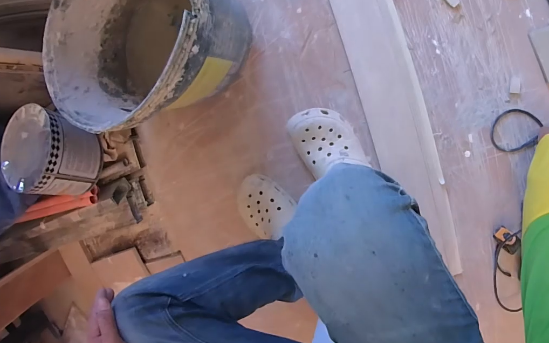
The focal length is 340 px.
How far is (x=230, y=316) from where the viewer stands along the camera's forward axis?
0.486m

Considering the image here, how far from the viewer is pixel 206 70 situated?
1.718 ft

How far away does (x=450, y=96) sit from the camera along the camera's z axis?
0.596 metres

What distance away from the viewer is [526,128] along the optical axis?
21.78 inches

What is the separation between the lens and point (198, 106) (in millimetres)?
746

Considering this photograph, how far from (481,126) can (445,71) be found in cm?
14.1

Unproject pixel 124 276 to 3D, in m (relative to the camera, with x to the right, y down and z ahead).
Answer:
(-0.470, 0.301, 0.906)

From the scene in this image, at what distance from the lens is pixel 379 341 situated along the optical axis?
23.3 cm

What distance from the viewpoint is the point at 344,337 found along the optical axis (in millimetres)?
258

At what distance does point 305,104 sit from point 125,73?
1.298 ft

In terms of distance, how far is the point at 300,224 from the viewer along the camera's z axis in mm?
241

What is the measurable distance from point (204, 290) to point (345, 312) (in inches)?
11.36

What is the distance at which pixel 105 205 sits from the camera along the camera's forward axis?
2.459 ft

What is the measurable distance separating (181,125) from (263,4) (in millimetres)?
324

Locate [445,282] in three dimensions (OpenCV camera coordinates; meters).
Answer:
(0.138, 0.093, 0.241)

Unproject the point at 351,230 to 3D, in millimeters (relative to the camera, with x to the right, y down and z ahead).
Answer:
(50, 39, 216)
